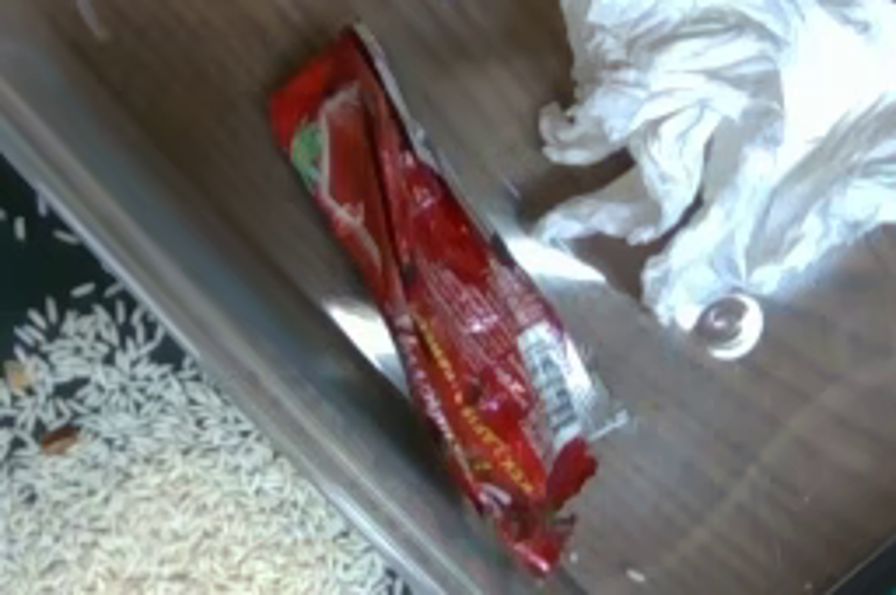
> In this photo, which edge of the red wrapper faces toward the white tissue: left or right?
right
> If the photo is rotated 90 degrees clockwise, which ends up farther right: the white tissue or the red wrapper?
the white tissue
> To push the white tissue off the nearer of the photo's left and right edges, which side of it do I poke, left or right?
left
